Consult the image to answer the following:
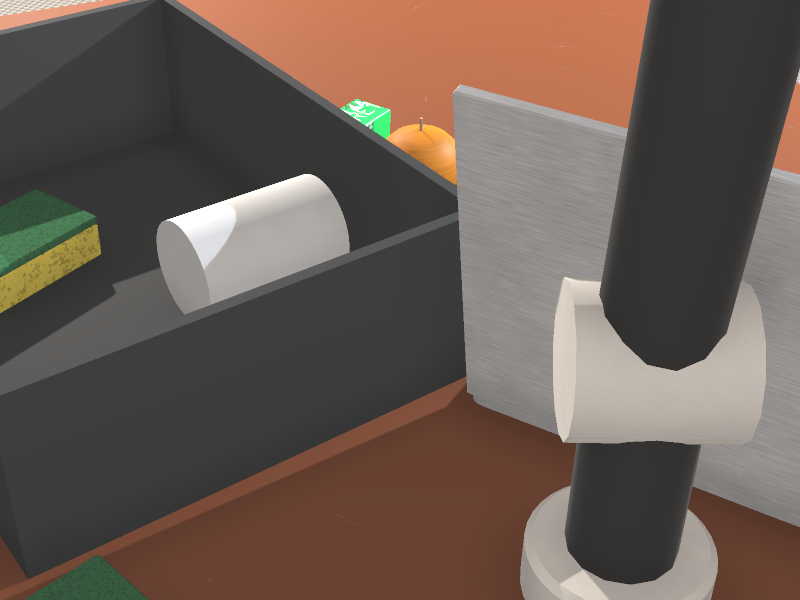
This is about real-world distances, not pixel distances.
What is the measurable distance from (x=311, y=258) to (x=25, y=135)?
299 millimetres

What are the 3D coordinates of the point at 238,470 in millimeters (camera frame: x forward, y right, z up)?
(696, -91, -96)

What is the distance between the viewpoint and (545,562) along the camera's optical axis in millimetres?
609

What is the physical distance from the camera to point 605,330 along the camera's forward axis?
0.522 m

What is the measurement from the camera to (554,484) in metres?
0.704

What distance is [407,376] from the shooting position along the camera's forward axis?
74.7 cm

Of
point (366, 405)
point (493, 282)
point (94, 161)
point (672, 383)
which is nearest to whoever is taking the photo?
point (672, 383)

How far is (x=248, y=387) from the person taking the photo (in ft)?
2.195

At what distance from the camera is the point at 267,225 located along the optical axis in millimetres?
779

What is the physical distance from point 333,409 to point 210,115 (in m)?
0.340

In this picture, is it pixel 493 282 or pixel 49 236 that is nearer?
pixel 493 282

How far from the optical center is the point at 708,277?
0.485 m

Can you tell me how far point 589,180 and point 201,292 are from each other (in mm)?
280

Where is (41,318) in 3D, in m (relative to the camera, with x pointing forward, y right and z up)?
(0.819, -0.236, -0.012)

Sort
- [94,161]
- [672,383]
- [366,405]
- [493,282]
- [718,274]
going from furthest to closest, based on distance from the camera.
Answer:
[94,161] > [366,405] > [493,282] > [672,383] > [718,274]

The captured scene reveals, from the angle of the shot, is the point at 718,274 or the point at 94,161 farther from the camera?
the point at 94,161

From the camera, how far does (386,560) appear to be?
0.655 meters

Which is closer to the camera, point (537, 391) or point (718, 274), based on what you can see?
point (718, 274)

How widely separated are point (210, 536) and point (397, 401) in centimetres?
14.8

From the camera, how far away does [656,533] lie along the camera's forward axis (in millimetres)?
581

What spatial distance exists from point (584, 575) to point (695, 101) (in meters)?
0.265

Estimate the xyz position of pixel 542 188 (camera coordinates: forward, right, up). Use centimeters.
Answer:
(61.5, 7.1, 5.5)

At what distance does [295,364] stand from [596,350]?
215 millimetres
